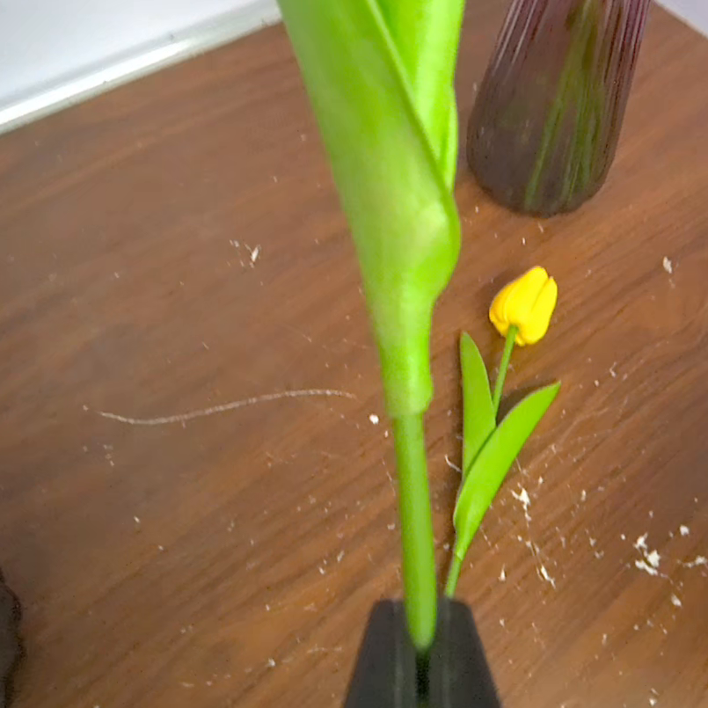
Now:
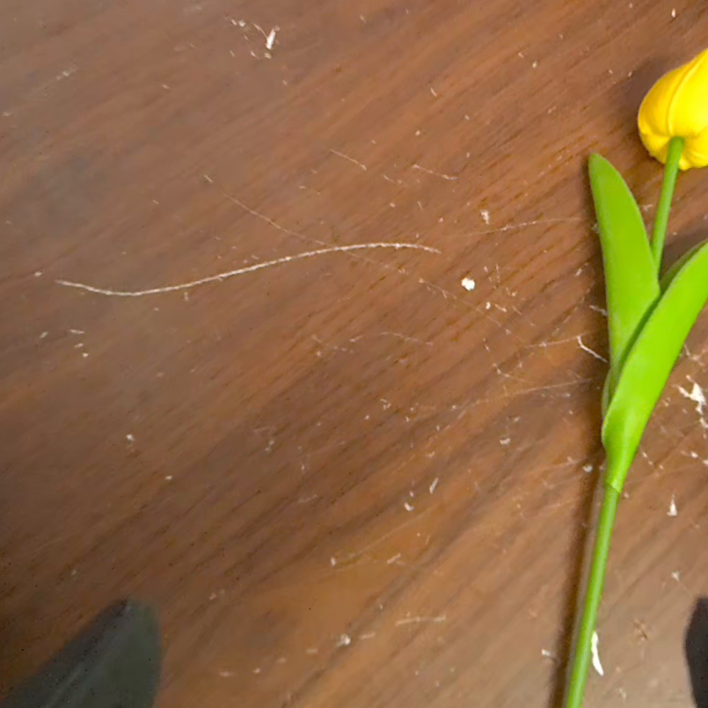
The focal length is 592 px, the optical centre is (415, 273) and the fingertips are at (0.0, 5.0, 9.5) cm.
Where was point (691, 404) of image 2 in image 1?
[519, 503]
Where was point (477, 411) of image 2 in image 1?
[373, 505]
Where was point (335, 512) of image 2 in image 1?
[272, 573]
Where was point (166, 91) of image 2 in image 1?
[182, 287]
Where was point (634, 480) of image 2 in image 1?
[477, 555]
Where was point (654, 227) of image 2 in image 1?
[495, 384]
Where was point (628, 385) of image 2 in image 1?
[470, 488]
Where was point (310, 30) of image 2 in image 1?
[281, 248]
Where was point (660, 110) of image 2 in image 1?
[500, 307]
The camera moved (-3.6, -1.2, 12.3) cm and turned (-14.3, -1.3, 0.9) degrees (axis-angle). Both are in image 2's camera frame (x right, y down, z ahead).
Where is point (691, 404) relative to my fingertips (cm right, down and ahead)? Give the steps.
In image 1: (519, 503)
Lens distortion: small
Without the rotation = (519, 503) rotated by (14.3, 1.3, -0.9) degrees = (528, 344)
Disparity in x = 528 - 691 = -163 px
Pixels from centre = 528 - 415 = 113 px
Depth = (focal length * move right - pixels from centre * move ahead) / disparity = (592 * (-3.6) - 113 * 12.3) / (-163) = (-2131.2 - 1389.9) / (-163) = -3521.1 / (-163) = 21.6 cm
Right of the camera ~ 10.0 cm
Down from the camera ~ 4.4 cm
Offset = (right, down, depth) - fingertips = (10.0, 4.4, 21.6) - (0.0, 5.0, 9.5) = (10.0, -0.6, 12.1) cm
Between the fingers? no
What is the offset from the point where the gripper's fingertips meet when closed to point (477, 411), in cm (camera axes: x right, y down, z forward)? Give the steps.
In image 1: (373, 505)
Lens distortion: small
Without the rotation = (373, 505) rotated by (14.3, 1.3, -0.9) degrees = (391, 347)
Disparity in x = 391 - 477 = -86 px
Pixels from centre = 391 - 415 = -24 px
Depth = (focal length * move right - pixels from centre * move ahead) / disparity = (592 * (-3.6) - (-24) * 12.3) / (-86) = (-2131.2 - (-295.2)) / (-86) = -1836 / (-86) = 21.3 cm
Right of the camera ~ 2.2 cm
Down from the camera ~ 4.6 cm
Offset = (right, down, depth) - fingertips = (2.2, 4.6, 21.3) - (0.0, 5.0, 9.5) = (2.2, -0.4, 11.8) cm
Between the fingers? no
